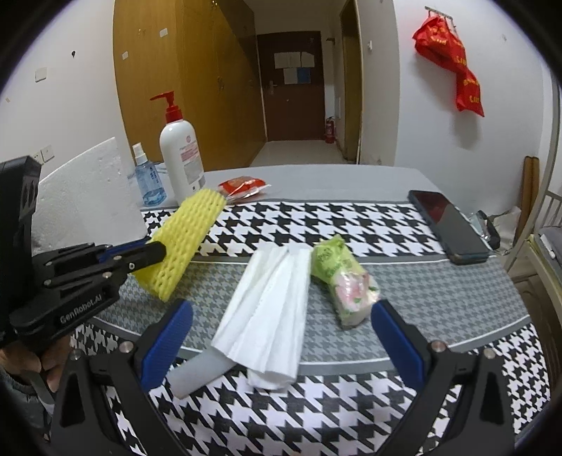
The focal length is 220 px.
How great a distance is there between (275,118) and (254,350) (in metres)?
3.841

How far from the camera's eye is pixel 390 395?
0.357ft

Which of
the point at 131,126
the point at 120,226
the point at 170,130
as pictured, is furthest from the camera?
the point at 131,126

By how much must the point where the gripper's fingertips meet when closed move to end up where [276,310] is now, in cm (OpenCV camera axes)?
(-0.5, 1.7, 2.6)

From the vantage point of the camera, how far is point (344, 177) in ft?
1.253

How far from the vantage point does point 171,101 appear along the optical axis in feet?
0.817

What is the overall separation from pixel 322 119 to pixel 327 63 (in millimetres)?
1051

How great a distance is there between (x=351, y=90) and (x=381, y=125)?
127.5 cm

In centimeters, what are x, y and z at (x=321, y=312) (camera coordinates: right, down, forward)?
(3.4, 6.3, 17.6)

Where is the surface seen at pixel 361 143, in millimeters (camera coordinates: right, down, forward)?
(749, -889, 1777)

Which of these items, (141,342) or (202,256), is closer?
(141,342)

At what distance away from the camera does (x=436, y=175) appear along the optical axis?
1073 millimetres

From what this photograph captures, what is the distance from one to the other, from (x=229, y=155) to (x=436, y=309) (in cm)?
210.1

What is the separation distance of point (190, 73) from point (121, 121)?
0.638 m

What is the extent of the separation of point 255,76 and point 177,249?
3526 mm

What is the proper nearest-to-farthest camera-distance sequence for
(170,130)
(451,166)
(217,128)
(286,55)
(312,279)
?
(312,279) < (170,130) < (451,166) < (217,128) < (286,55)

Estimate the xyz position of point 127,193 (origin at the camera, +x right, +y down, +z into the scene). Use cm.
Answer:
(-21.6, -6.3, 24.1)

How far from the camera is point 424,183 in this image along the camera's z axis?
1.180ft

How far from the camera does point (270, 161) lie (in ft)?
8.829

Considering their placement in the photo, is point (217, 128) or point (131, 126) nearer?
point (131, 126)

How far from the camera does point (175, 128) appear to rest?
10.37 inches

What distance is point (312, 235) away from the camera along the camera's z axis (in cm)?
25.8

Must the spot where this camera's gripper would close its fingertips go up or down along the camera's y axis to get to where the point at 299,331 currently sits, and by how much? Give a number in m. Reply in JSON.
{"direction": "down", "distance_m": 0.024}

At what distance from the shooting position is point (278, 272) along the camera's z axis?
187 millimetres

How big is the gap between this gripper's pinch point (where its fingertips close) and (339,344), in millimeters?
67

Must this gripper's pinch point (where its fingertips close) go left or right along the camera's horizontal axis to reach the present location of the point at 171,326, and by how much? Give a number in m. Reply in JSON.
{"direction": "left", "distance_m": 0.051}

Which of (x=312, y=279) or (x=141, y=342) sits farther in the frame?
(x=312, y=279)
